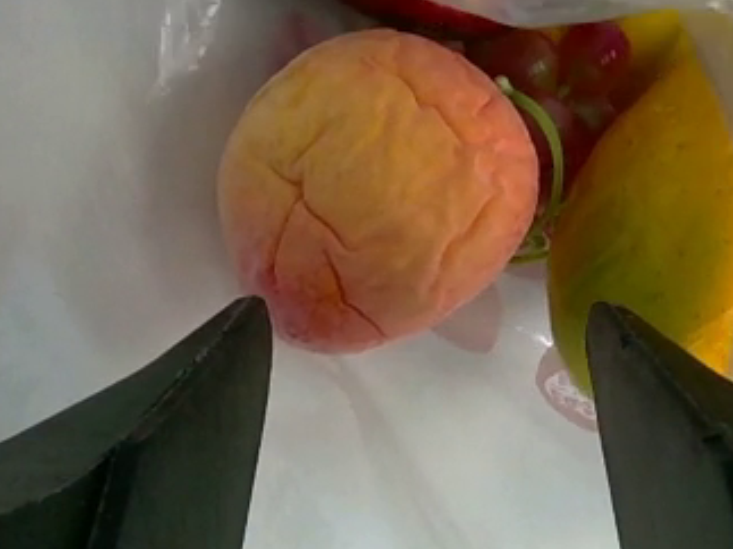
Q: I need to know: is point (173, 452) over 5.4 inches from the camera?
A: no
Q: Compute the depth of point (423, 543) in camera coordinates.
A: 24.5 centimetres
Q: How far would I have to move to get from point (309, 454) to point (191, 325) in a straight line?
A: 4.6 centimetres
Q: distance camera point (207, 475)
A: 11.4 centimetres
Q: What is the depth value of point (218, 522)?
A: 12.0 centimetres
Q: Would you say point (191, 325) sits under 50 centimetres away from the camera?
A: yes
